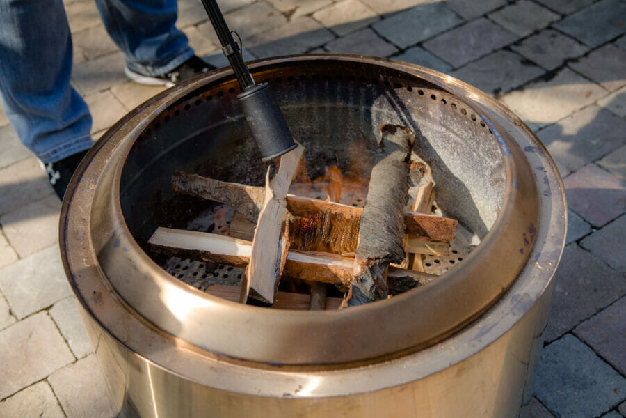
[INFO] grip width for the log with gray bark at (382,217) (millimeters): 59
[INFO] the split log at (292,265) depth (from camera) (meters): 1.230
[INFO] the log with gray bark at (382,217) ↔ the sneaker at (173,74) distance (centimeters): 95.0
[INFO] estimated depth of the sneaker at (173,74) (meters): 2.036
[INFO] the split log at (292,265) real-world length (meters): 0.397
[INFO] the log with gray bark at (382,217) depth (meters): 1.242
